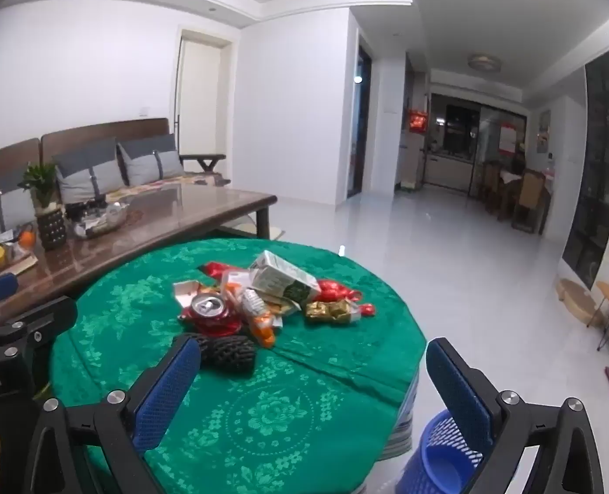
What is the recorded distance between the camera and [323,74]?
2354mm

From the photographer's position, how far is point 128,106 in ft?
5.87

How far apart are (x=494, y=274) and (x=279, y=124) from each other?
8.371ft

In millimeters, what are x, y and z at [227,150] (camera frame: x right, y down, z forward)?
(-959, -1214, 3126)

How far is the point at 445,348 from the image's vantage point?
0.09 metres

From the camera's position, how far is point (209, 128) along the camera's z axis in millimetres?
2975

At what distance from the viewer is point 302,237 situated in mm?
2041

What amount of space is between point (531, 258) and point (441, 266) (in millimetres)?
1345

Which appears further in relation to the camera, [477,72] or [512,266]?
[477,72]

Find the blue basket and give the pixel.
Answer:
[437, 467]

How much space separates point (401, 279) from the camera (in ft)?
5.00

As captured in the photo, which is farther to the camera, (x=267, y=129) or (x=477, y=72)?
(x=477, y=72)

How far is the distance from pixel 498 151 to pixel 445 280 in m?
4.44

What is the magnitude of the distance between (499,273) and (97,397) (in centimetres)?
225.0

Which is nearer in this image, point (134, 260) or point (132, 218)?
point (134, 260)

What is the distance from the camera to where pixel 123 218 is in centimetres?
75.4

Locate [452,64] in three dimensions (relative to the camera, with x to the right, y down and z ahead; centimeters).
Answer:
(240.9, -308.7, 320.5)

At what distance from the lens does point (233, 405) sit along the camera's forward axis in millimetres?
270
